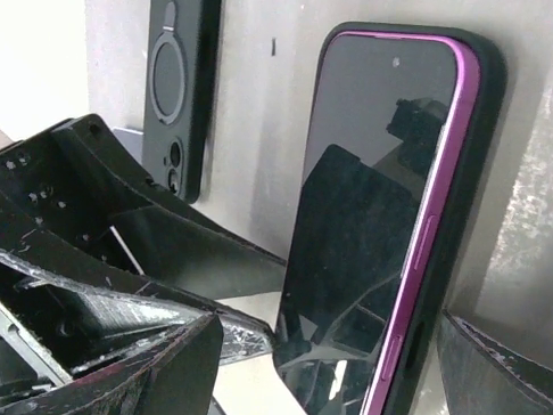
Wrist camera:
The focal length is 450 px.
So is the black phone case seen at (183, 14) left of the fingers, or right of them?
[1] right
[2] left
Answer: 2
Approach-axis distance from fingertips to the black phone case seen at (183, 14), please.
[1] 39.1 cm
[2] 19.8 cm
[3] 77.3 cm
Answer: 2
